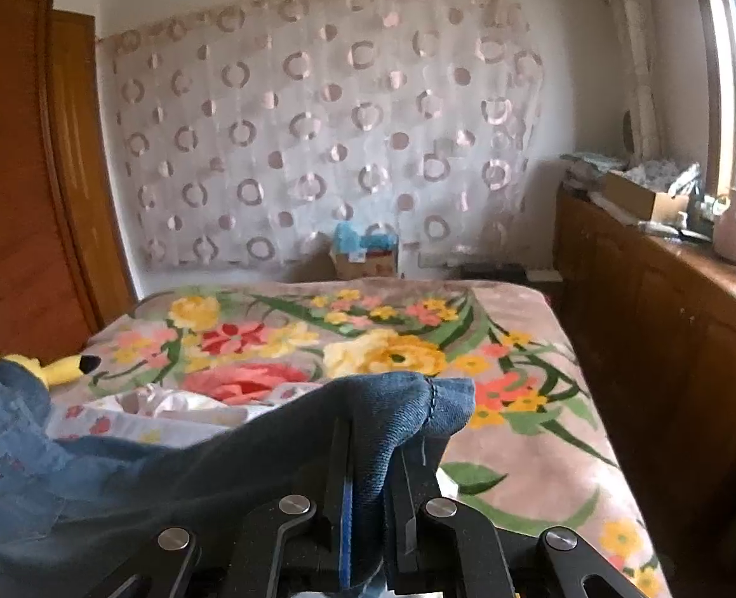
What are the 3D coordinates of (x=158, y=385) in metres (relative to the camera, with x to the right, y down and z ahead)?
(-0.556, 0.222, 0.914)

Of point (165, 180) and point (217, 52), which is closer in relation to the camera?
point (217, 52)

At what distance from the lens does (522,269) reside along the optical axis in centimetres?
194.5

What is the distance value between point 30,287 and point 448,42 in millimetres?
1954

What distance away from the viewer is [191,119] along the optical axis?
174.6cm

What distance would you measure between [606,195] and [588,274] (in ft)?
1.246

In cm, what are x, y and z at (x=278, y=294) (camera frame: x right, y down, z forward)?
(-31.6, -1.7, 136.5)

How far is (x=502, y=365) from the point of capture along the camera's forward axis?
0.923 meters

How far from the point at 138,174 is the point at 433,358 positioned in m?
1.921

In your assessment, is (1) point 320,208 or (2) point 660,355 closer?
(2) point 660,355

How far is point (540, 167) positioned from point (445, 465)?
1.656 meters

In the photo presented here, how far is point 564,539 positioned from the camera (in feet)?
0.196

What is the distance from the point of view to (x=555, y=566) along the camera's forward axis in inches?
2.08

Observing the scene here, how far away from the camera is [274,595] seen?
2.01 inches

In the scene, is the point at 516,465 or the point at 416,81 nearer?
the point at 516,465

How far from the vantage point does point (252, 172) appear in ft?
6.157

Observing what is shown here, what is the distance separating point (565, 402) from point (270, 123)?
1744 millimetres

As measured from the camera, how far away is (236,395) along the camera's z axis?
87.0 centimetres

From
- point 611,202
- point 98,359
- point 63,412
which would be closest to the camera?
point 63,412

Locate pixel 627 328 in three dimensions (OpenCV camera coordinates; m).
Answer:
(0.996, 0.096, 1.265)

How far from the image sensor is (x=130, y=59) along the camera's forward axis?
5.170 ft

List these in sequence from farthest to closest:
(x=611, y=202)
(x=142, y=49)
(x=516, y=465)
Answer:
(x=142, y=49) → (x=611, y=202) → (x=516, y=465)

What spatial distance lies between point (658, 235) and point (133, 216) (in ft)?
8.472
